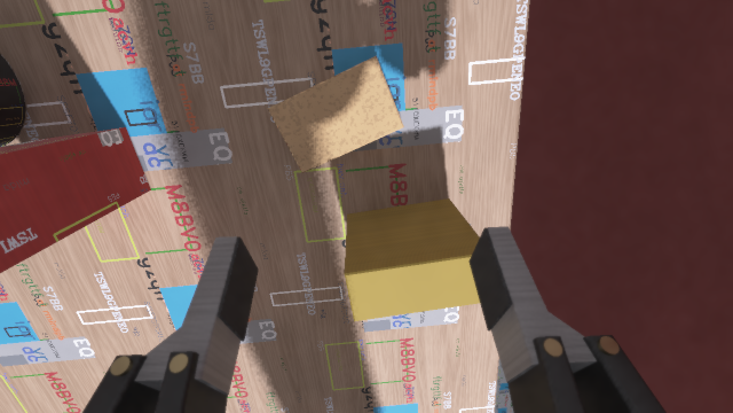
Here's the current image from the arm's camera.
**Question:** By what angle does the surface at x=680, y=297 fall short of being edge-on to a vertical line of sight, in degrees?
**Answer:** Approximately 0°

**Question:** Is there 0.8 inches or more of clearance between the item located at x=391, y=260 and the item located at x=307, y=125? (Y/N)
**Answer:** Y

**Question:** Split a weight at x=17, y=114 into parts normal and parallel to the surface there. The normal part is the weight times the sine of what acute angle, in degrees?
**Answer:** Approximately 0°

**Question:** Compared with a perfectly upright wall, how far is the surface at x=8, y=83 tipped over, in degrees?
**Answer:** Approximately 0°

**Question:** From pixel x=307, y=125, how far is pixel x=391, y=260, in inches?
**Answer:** Approximately 3.8 inches

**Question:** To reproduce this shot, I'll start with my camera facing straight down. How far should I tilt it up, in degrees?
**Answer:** Approximately 22°

